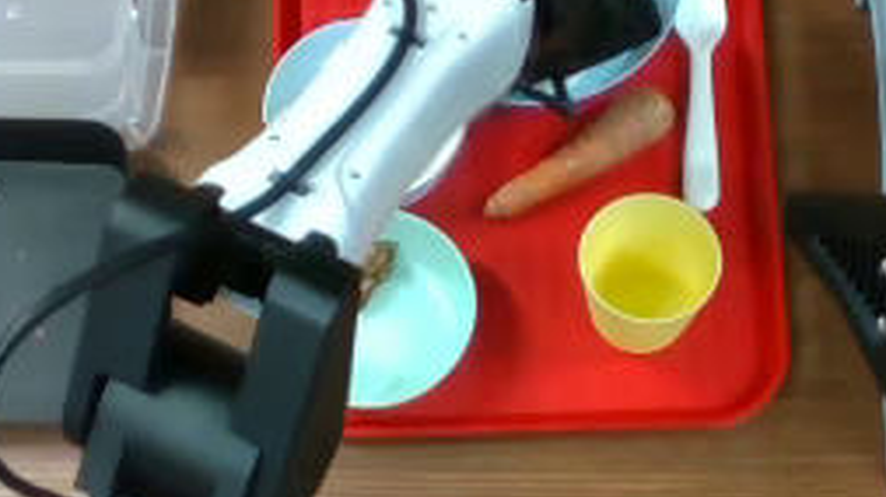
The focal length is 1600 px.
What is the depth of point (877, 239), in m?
0.472
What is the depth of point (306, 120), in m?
0.602
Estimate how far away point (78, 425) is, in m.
0.598
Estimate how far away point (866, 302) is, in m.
0.502
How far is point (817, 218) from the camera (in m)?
0.504
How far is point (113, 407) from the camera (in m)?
0.591
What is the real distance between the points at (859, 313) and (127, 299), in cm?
25.6
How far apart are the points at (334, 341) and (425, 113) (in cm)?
11.4
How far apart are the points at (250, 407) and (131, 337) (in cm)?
5.1
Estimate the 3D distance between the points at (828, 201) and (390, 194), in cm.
18.6
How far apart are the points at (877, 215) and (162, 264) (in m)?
0.247
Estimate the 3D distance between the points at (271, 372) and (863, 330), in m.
0.205
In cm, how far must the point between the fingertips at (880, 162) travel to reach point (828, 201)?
5.4
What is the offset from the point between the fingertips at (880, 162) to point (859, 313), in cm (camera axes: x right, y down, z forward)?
-1.7, 5.3, -4.5
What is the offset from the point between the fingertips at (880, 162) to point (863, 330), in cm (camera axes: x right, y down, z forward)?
-1.6, 5.8, -4.6
